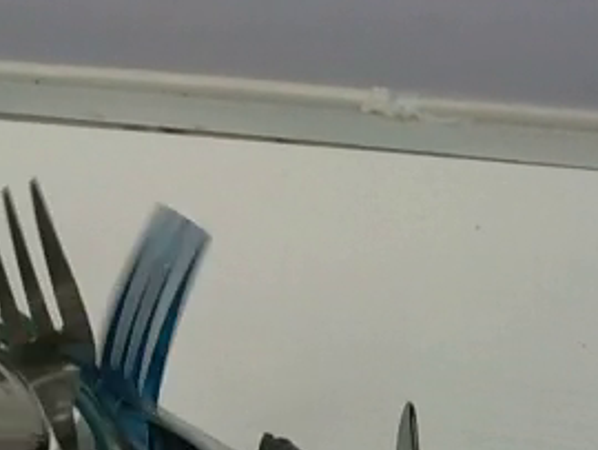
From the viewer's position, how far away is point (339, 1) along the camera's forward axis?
42.0 cm

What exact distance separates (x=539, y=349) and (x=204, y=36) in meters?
0.215

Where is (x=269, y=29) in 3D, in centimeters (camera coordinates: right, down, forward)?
(-1.6, -9.2, 43.9)

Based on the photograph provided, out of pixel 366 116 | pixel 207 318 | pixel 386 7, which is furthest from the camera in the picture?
pixel 366 116

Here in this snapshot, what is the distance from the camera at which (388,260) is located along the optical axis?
40.2 centimetres

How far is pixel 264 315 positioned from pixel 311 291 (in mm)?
24

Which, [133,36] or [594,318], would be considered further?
[133,36]

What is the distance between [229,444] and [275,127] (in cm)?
17.0

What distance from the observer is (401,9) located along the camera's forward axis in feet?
1.383

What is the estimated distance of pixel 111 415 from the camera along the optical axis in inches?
7.17

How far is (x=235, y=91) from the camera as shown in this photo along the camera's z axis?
462 millimetres

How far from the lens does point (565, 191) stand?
424mm

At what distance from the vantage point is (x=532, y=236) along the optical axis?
411 mm

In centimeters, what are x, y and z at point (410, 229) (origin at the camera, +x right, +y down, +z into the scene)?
(4.9, 0.3, 41.1)

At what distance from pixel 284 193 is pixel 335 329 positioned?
7.3cm

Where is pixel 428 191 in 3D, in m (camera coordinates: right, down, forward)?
(0.058, -0.014, 0.422)

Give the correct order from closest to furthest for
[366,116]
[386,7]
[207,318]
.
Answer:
[207,318], [386,7], [366,116]

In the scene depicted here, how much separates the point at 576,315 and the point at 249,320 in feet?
0.452

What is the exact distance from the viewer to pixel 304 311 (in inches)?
15.23

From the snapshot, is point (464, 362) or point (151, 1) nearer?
point (464, 362)

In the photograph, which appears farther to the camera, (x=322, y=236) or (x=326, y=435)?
(x=322, y=236)

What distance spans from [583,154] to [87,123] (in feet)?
0.787

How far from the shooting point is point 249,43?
44.6 cm
